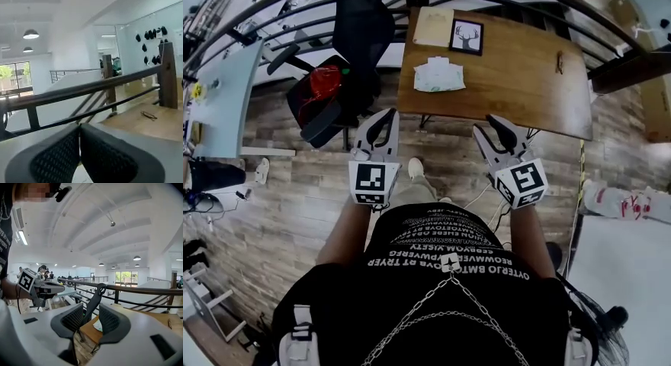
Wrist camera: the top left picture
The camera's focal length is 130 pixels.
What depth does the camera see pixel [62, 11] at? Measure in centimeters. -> It's 378.2 cm away.
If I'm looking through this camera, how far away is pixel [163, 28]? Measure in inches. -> Maybe 120.2 in.
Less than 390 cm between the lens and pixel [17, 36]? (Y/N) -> N
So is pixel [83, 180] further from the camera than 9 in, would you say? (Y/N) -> Y
